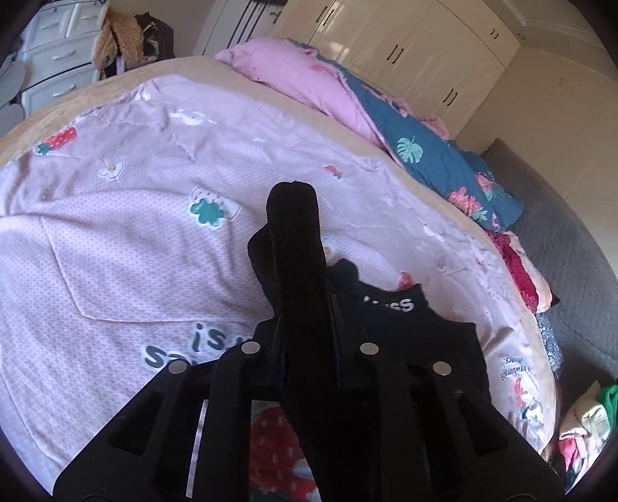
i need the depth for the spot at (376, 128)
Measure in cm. Roughly 86.1 centimeters.
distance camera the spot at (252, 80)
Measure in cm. Looks like 82.1 centimeters.
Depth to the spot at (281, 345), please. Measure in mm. Approximately 85 millimeters.
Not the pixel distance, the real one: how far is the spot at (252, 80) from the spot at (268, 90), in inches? roughly 4.6 inches
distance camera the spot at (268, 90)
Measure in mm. 799 millimeters or so.
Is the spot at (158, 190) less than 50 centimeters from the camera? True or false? true
